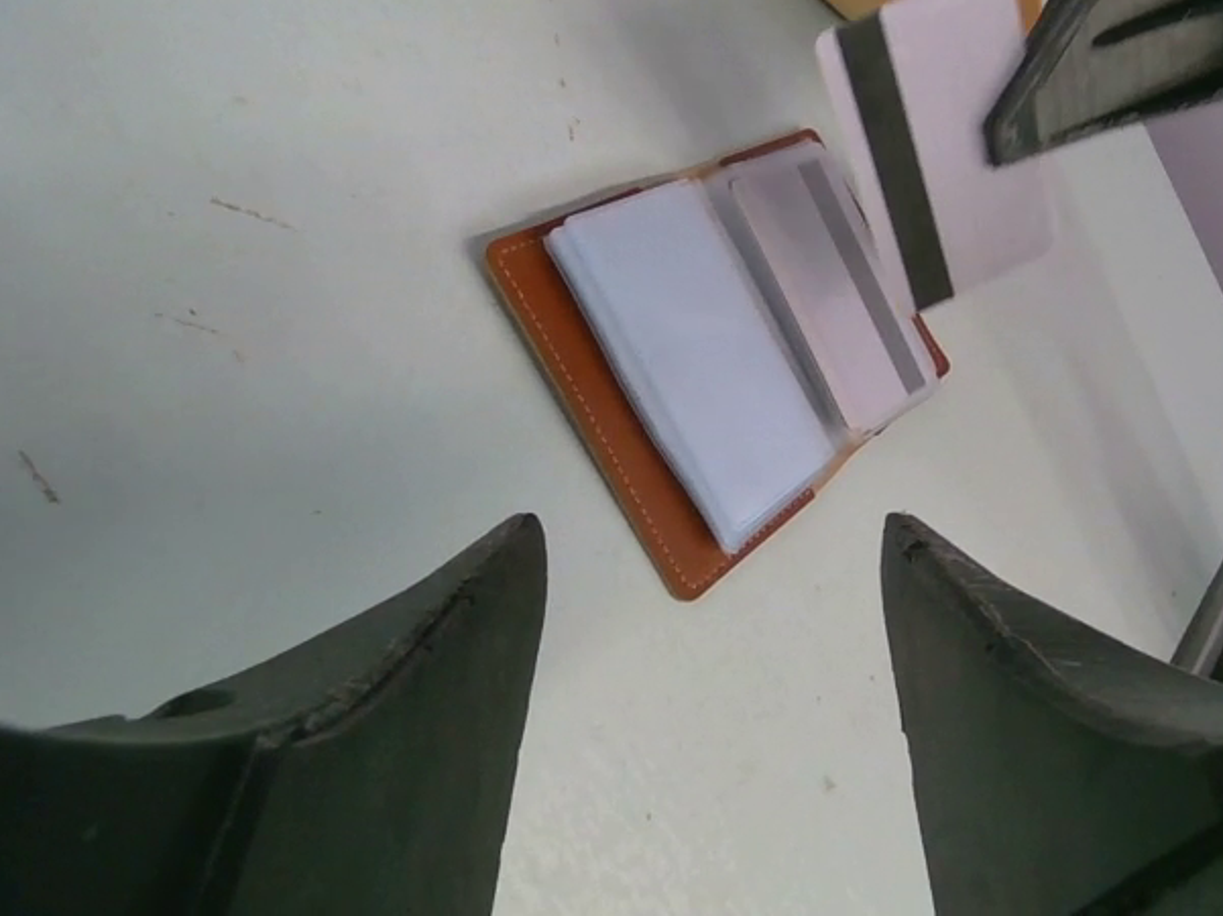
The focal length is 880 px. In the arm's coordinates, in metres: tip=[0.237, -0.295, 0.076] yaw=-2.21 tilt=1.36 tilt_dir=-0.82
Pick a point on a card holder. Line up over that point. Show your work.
Card holder: at (688, 558)
Spot straight below the gripper: (519, 604)
Error right in the picture ≈ 0.044 m
Error up in the picture ≈ 0.018 m
Picture right, in the arm's axes = (cos(yaw), sin(yaw)) = (cos(-2.21), sin(-2.21)) = (-0.597, -0.803)
Picture up, in the arm's axes = (-sin(yaw), cos(yaw)) = (0.803, -0.597)
Move = error right × picture right + error up × picture up = 0.044 × (-0.597, -0.803) + 0.018 × (0.803, -0.597) = (-0.012, -0.046) m
New position = tip + move = (0.237, -0.295) + (-0.012, -0.046) = (0.225, -0.341) m
Length of the move = √((-0.012)² + (-0.046)²) = 0.048 m
Lined up to begin with (within 0.02 m)? 0.048 ≥ 0.02, so no
